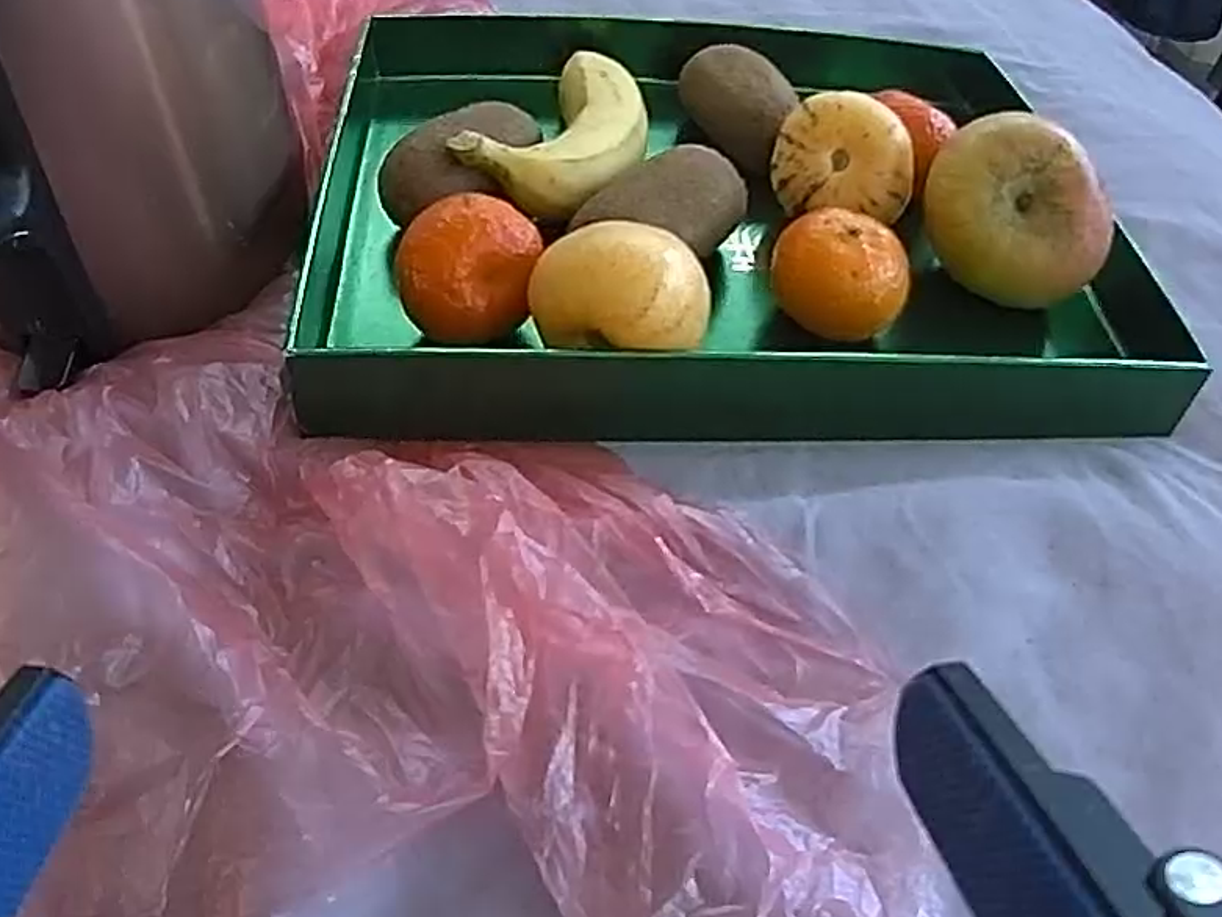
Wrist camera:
Question: Where the kiwi seen at x=734, y=93 currently is, that's where the green tray seen at x=1108, y=362 should go; what's the move in the camera's left/right, up/down and forward/back directions? Round it.
Answer: left: 10 cm, up: 11 cm, forward: 10 cm

Question: in this photo, which way does the green tray seen at x=1108, y=362 have to slide to end up at the speckled yellow fruit seen at x=612, y=284: right or left?
Answer: left

Question: Is the speckled yellow fruit seen at x=612, y=284 narrow enough relative to a 2 cm gripper opening? Answer yes or no.
Answer: no

Question: The speckled yellow fruit seen at x=612, y=284 is the goal: which vertical direction on screen gets the kiwi there?
Answer: down

